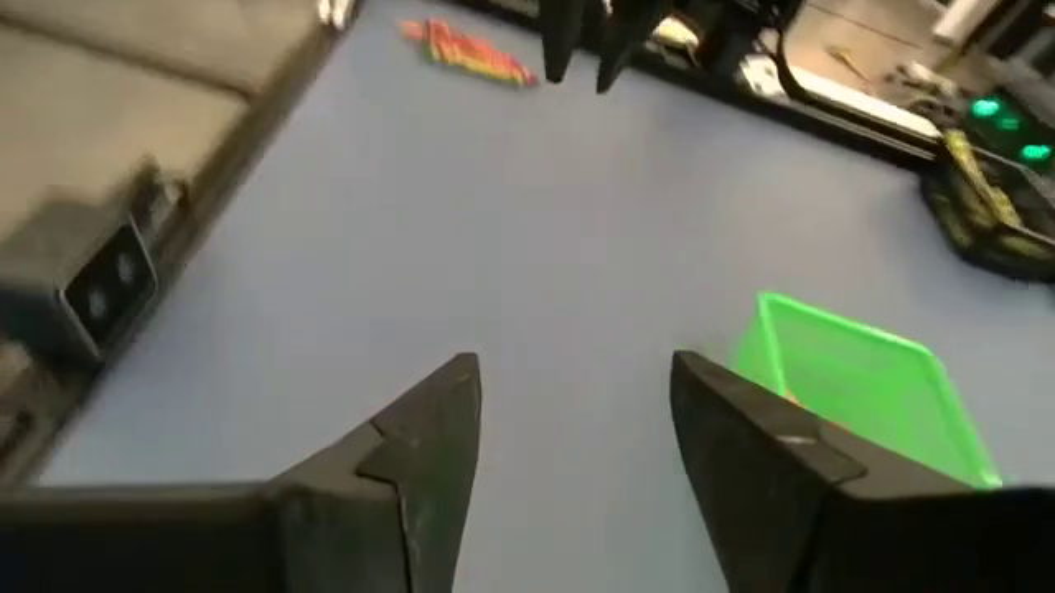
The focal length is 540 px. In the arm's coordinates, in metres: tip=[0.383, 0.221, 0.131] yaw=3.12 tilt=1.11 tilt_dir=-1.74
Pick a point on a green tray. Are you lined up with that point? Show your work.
Green tray: pixel (859, 376)
Going straight down, the gripper lands at: (453, 568)
Gap right in the image ~ 0.223 m
Gap up in the image ~ 0.112 m
Image right, in the arm's axes = (cos(yaw), sin(yaw)) = (cos(3.12), sin(3.12)) = (-1.000, 0.022)
Image up, in the arm's axes = (-sin(yaw), cos(yaw)) = (-0.022, -1.000)
Move = gap right * image right + gap up * image up = 0.223 * (-1.000, 0.022) + 0.112 * (-0.022, -1.000) = (-0.225, -0.107) m
Target = tip + move = (0.383, 0.221) + (-0.225, -0.107) = (0.158, 0.114) m
Distance to move = sqrt((-0.225)**2 + (-0.107)**2) = 0.249 m
Lined up (within 0.02 m)? 0.249 >= 0.02, so no
